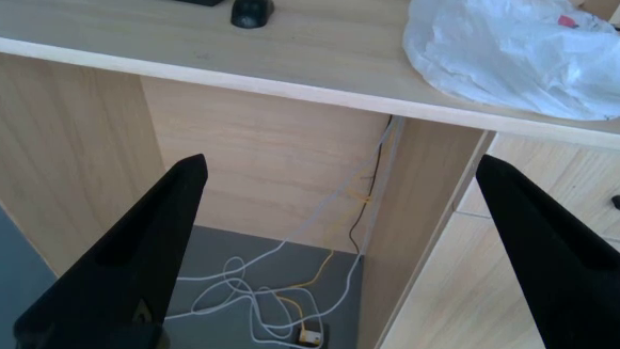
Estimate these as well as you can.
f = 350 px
Prompt: Find the depth of the bag at (527, 45). Give it in mm. Digits only.
Response: 303

Prompt: please estimate depth for the point at (265, 294)
Give it in mm. Digits only.
Response: 1222

Prompt: From where the camera stands, is the point at (258, 266) or the point at (604, 295) closer?
Response: point at (604, 295)

